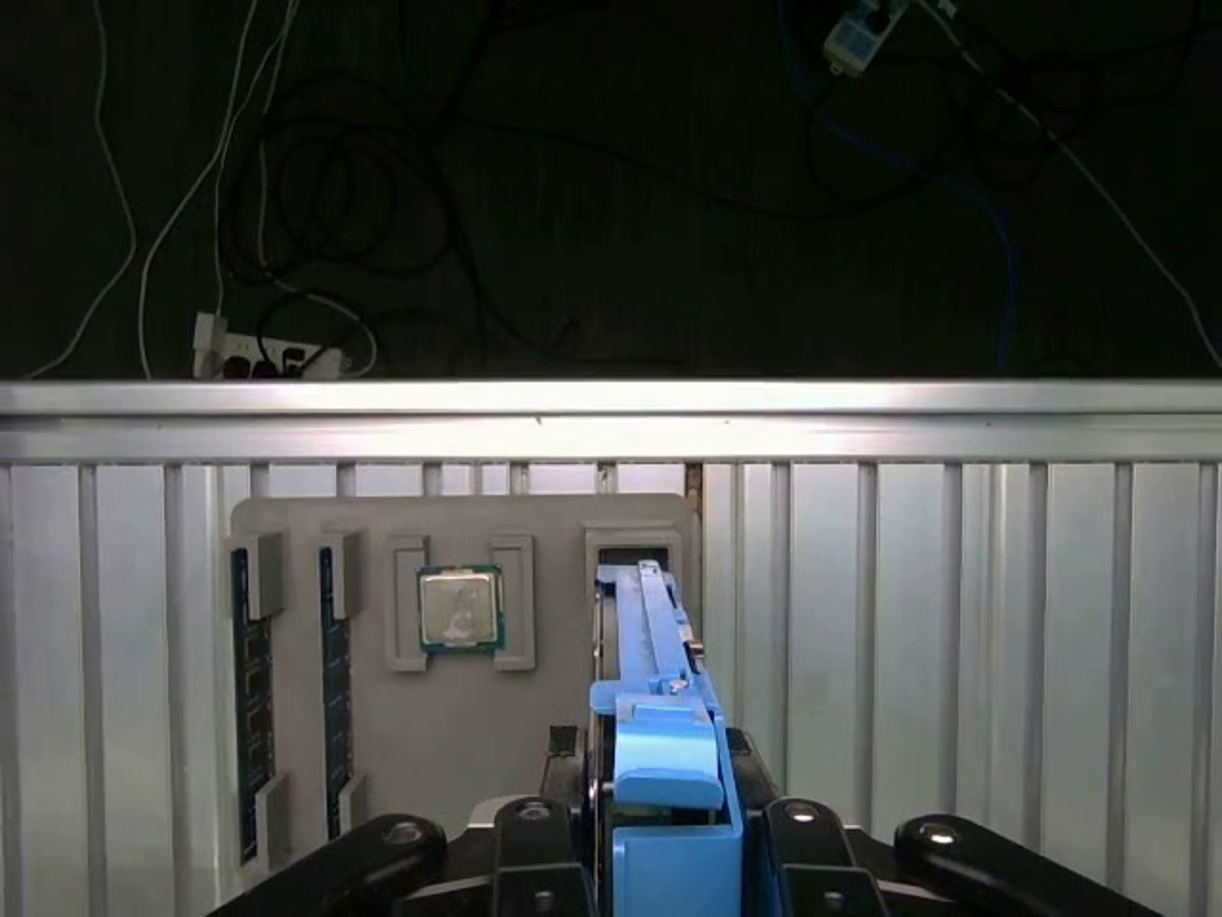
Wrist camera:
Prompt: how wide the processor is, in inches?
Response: I'd say 1.4 inches.

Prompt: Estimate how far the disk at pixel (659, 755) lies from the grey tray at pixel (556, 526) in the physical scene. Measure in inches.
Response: The distance is about 8.6 inches.

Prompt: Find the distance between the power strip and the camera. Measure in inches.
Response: About 45.5 inches from the camera.

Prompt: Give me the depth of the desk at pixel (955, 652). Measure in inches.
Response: It's roughly 13.8 inches from the lens.

